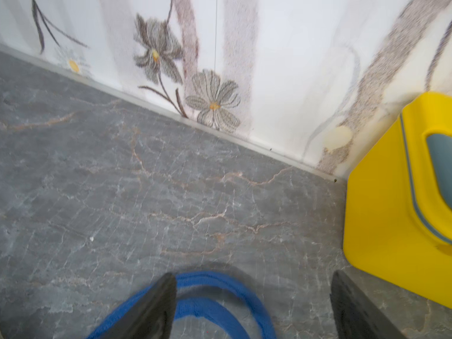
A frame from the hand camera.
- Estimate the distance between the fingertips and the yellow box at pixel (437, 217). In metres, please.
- Close to 0.146 meters.
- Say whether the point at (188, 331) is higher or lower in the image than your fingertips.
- The point at (188, 331) is lower in the image.
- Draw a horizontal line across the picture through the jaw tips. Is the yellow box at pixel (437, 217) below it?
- No.
